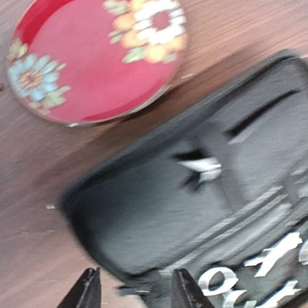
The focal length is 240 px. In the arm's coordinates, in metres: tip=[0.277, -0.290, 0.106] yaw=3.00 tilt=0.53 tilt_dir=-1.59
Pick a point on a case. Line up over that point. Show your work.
Case: pixel (184, 200)
Going straight down, the gripper lands at: (143, 239)
Offset right in the image ≈ 0.029 m
Offset up in the image ≈ 0.029 m
Image right, in the arm's axes = (cos(yaw), sin(yaw)) = (cos(3.00), sin(3.00)) = (-0.990, 0.141)
Image up, in the arm's axes = (-sin(yaw), cos(yaw)) = (-0.141, -0.990)
Move = offset right * image right + offset up * image up = 0.029 * (-0.990, 0.141) + 0.029 * (-0.141, -0.990) = (-0.033, -0.025) m
Target = tip + move = (0.277, -0.290) + (-0.033, -0.025) = (0.244, -0.315) m
Length of the move = sqrt((-0.033)^2 + (-0.025)^2) = 0.041 m
Already lined up (within 0.02 m)? 0.041 >= 0.02, so no
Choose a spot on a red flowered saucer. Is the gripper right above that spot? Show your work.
Red flowered saucer: pixel (93, 51)
Going straight down, the gripper lands at: (143, 239)
Offset right in the image ≈ -0.043 m
Offset up in the image ≈ 0.151 m
Image right, in the arm's axes = (cos(yaw), sin(yaw)) = (cos(3.00), sin(3.00)) = (-0.990, 0.141)
Image up, in the arm's axes = (-sin(yaw), cos(yaw)) = (-0.141, -0.990)
Move = offset right * image right + offset up * image up = -0.043 * (-0.990, 0.141) + 0.151 * (-0.141, -0.990) = (0.021, -0.156) m
Target = tip + move = (0.277, -0.290) + (0.021, -0.156) = (0.298, -0.446) m
Length of the move = sqrt(0.021^2 + (-0.156)^2) = 0.157 m
Lined up (within 0.02 m)? 0.157 >= 0.02, so no
